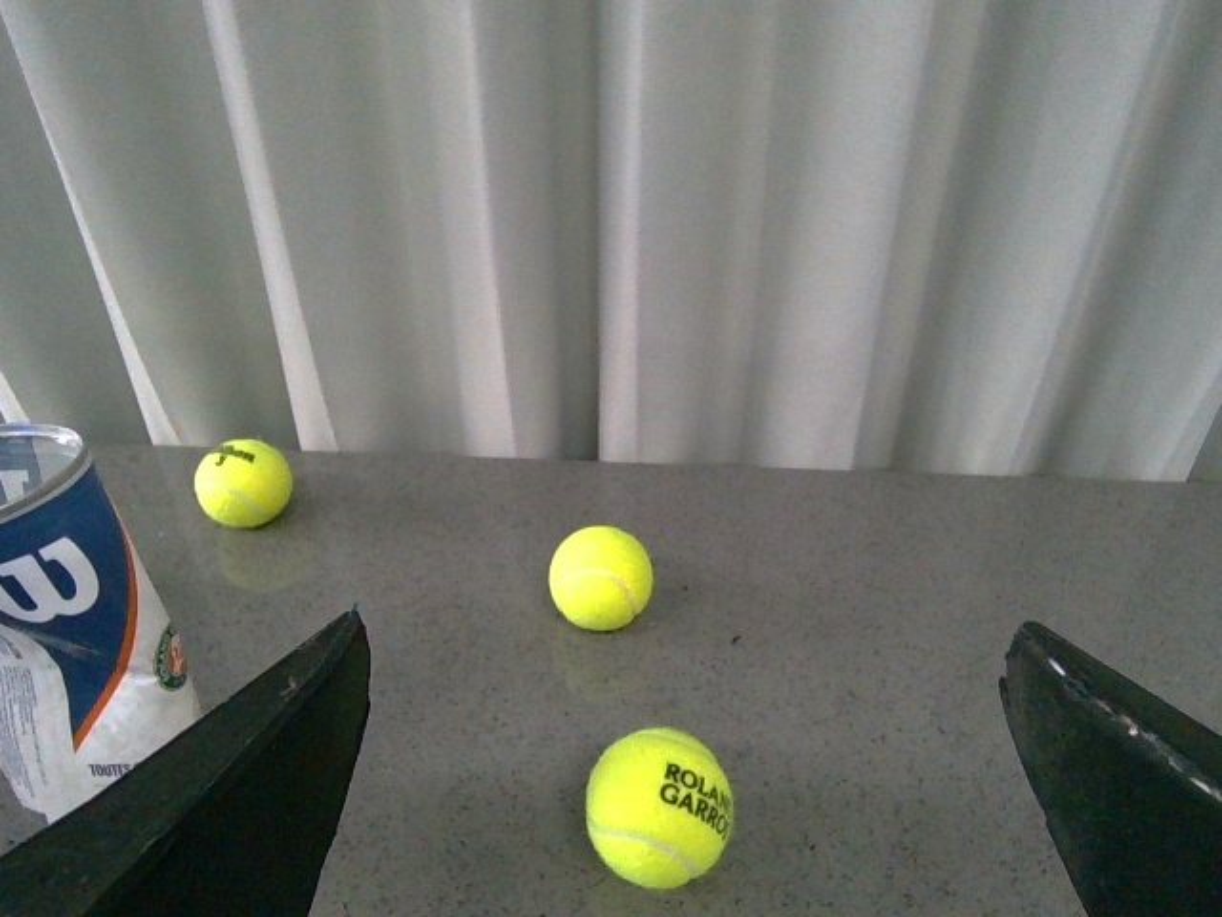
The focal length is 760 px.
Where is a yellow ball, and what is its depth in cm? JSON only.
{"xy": [659, 801], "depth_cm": 32.6}
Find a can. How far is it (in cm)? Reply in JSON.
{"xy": [96, 679], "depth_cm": 28.2}
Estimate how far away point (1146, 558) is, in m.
0.580
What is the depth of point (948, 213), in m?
0.616
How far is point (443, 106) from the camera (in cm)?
55.1
